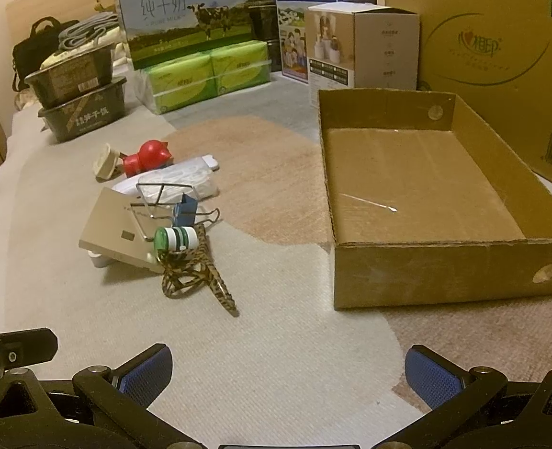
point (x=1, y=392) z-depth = 60 mm
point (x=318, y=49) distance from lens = 517 mm
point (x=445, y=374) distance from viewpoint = 90 mm
